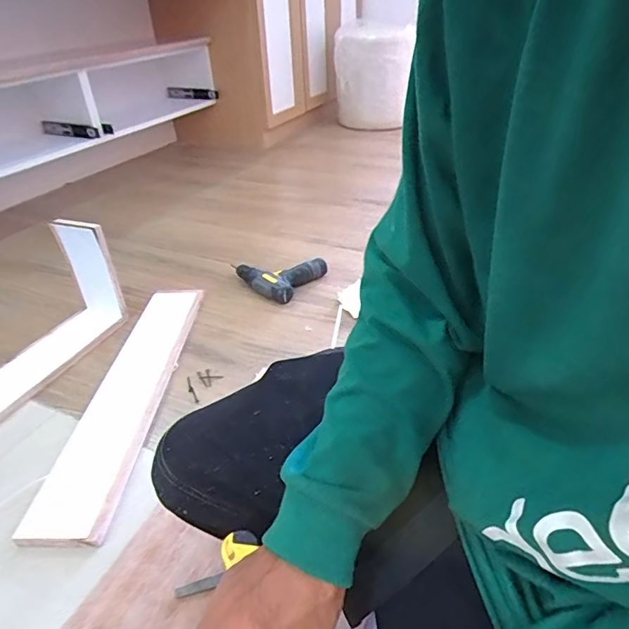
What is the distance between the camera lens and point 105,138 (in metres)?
1.670

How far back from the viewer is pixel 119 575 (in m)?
0.596

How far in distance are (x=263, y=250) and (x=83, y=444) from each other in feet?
2.467

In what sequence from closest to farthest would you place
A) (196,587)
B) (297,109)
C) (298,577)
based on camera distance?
(298,577) < (196,587) < (297,109)

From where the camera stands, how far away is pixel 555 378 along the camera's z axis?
27.9cm

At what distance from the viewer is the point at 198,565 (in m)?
0.597

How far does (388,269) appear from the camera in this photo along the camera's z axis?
1.171ft

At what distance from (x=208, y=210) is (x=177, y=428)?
121.7cm

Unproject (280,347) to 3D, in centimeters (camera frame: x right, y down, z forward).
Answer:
(-7.4, 7.1, 101.2)

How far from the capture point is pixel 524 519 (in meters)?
0.271

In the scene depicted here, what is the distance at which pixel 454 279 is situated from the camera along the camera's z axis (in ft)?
1.065

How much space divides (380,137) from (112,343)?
179.6 centimetres

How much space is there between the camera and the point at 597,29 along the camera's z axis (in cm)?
18.2

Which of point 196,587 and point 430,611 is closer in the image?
point 430,611

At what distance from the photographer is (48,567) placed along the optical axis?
623 mm

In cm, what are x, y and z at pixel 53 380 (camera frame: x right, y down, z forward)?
(-50.9, 13.0, 91.1)

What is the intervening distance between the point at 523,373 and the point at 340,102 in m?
2.503

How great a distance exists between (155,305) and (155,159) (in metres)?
1.303

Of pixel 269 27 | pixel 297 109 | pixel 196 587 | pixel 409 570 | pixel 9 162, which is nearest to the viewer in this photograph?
pixel 409 570

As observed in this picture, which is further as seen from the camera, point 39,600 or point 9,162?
point 9,162

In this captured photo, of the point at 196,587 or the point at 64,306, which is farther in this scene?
the point at 64,306

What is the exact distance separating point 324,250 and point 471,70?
107.6cm

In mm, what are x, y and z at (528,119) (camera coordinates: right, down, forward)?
(100, -92, 219)
